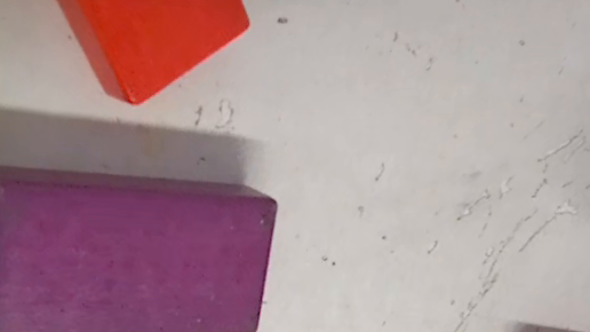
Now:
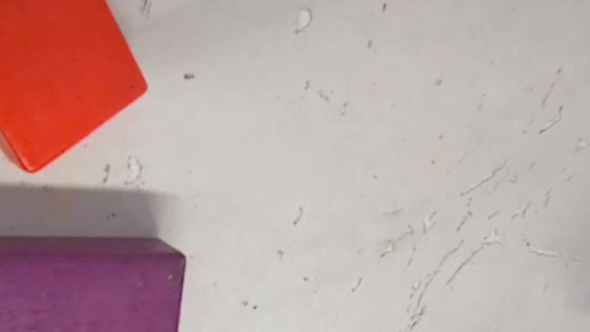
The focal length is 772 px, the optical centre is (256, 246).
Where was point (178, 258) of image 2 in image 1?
[270, 202]
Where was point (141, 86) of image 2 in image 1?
[243, 22]
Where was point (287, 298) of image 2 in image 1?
[365, 256]
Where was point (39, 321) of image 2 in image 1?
[134, 258]
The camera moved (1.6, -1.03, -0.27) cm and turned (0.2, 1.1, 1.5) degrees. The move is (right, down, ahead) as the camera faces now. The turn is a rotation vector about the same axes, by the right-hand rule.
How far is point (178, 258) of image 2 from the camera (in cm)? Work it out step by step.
Same point in image 1: (270, 202)
Lens distortion: small
With the camera's turn undone = (270, 202) rotated by (-0.2, -1.1, -1.5) degrees = (254, 205)
Shift in x = 254 − 178 = 76 px
Pixels from centre = 254 − 256 = -2 px
Depth = (focal length × move right − pixels from centre × move ahead) ÷ shift = (772 × 1.6 − (-2) × (-0.27)) ÷ 76 = (1235.2 − 0.54) ÷ 76 = 1234.66 ÷ 76 = 16.2 cm
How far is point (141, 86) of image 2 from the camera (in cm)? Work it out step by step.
Same point in image 1: (243, 22)
Lens distortion: small, but non-square pixels can throw off triangulation
Depth by eye ≈ 14.9 cm
